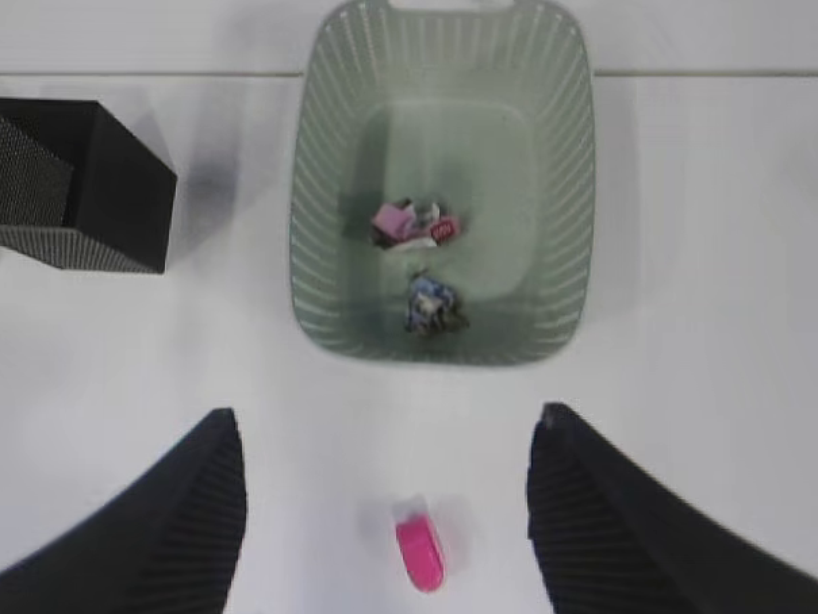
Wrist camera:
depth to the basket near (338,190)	430 millimeters
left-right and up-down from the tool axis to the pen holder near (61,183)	202 millimeters left, 46 millimeters down
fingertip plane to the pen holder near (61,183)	329 millimeters
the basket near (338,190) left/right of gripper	left
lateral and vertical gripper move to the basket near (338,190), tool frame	22 millimeters left, 49 millimeters down
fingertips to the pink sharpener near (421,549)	24 millimeters right, 204 millimeters down, 166 millimeters forward
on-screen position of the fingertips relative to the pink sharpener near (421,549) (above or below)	above
